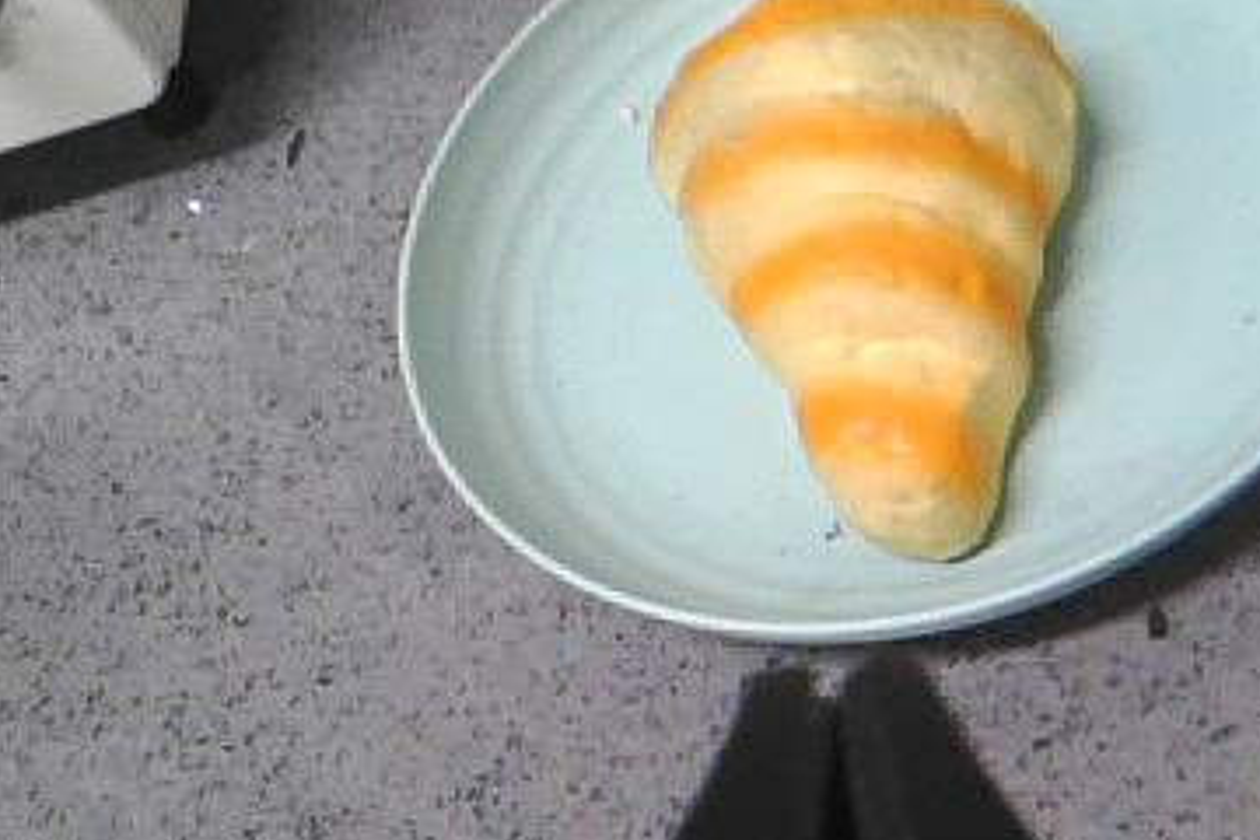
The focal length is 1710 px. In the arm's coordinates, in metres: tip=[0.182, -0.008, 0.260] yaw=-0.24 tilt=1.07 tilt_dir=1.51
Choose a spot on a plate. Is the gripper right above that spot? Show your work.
Plate: at (1254, 50)
Where the gripper would land: below the image
Error right in the image ≈ 0.042 m
Error up in the image ≈ 0.208 m
Image right, in the arm's axes = (cos(yaw), sin(yaw)) = (cos(-0.24), sin(-0.24)) = (0.971, -0.238)
Image up, in the arm's axes = (-sin(yaw), cos(yaw)) = (0.238, 0.971)
Move = error right · image right + error up · image up = 0.042 · (0.971, -0.238) + 0.208 · (0.238, 0.971) = (0.090, 0.192) m
Target = tip + move = (0.182, -0.008) + (0.090, 0.192) = (0.272, 0.184) m
Distance to move = √(0.090² + 0.192²) = 0.212 m
Lined up (within 0.02 m)? 0.212 ≥ 0.02, so no
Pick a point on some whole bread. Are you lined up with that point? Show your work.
Whole bread: at (866, 222)
Where the gripper would land: below the image
Error right in the image ≈ -0.029 m
Error up in the image ≈ 0.152 m
Image right, in the arm's axes = (cos(yaw), sin(yaw)) = (cos(-0.24), sin(-0.24)) = (0.971, -0.238)
Image up, in the arm's axes = (-sin(yaw), cos(yaw)) = (0.238, 0.971)
Move = error right · image right + error up · image up = -0.029 · (0.971, -0.238) + 0.152 · (0.238, 0.971) = (0.008, 0.154) m
Target = tip + move = (0.182, -0.008) + (0.008, 0.154) = (0.190, 0.146) m
Distance to move = √(0.008² + 0.154²) = 0.154 m
Lined up (within 0.02 m)? 0.154 ≥ 0.02, so no
